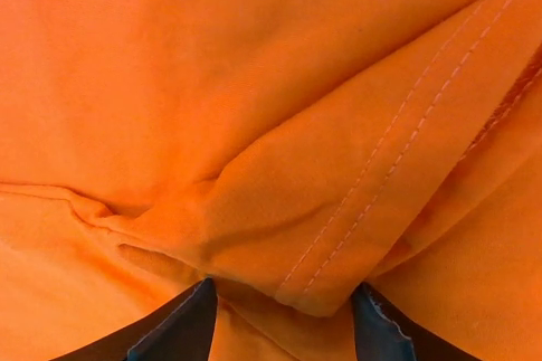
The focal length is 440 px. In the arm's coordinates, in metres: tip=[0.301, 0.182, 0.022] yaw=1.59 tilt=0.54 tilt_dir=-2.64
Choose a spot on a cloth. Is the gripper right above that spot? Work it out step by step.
Cloth: at (434, 136)
Going straight down, the gripper lands at: (283, 293)
Error right in the picture: about 0.042 m
Error up in the picture: about 0.055 m
Picture right, in the arm's axes = (cos(yaw), sin(yaw)) = (cos(1.59), sin(1.59)) = (-0.019, 1.000)
Picture up, in the arm's axes = (-sin(yaw), cos(yaw)) = (-1.000, -0.019)
Move = error right * picture right + error up * picture up = 0.042 * (-0.019, 1.000) + 0.055 * (-1.000, -0.019) = (-0.056, 0.041) m
Target = tip + move = (0.301, 0.182) + (-0.056, 0.041) = (0.245, 0.223) m
Distance to move = sqrt((-0.056)^2 + 0.041^2) = 0.069 m
Lined up (within 0.02 m)? 0.069 >= 0.02, so no
